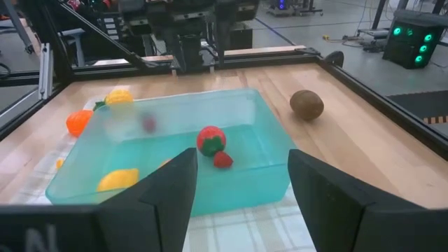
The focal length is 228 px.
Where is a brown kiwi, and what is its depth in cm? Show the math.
Location: (306, 103)
Edges: (299, 90), (314, 119)
Span in pixels = sqrt((314 - 299)**2 + (119 - 90)**2) = 33 px
Physical span ~ 6.1 cm
Distance = focal length * physical span / span in pixels = 228 * 6.1 / 33 = 42.1 cm
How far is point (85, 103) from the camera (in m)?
0.52
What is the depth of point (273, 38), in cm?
398.1
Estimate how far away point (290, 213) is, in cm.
25.7
